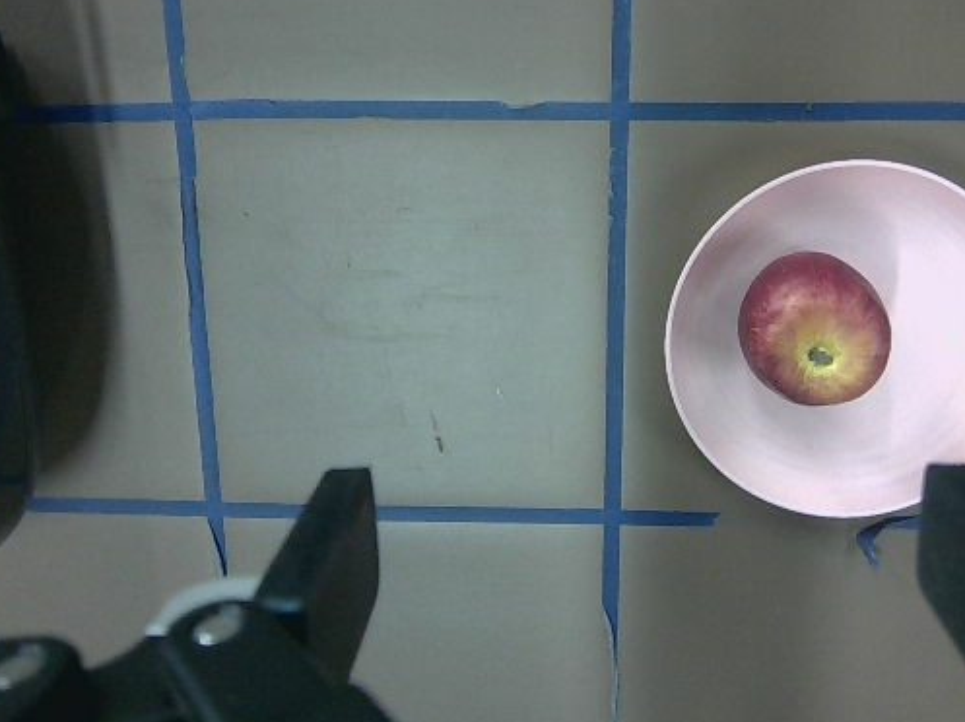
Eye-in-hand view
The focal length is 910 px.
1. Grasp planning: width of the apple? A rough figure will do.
7 centimeters
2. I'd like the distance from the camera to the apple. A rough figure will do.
43 centimeters
